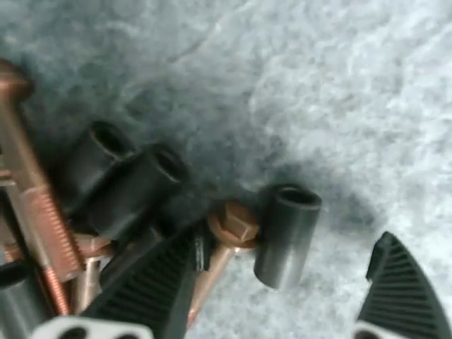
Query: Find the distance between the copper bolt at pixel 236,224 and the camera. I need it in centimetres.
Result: It's about 10.8 centimetres away.
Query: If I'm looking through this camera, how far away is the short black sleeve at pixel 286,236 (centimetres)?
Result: Roughly 10.5 centimetres from the viewpoint.
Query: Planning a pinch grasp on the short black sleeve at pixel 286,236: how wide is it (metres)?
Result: 0.017 metres, roughly.
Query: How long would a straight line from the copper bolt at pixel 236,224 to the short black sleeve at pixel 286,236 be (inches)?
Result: Close to 0.7 inches.
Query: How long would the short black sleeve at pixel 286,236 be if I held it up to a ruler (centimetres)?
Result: My estimate is 3.6 centimetres.
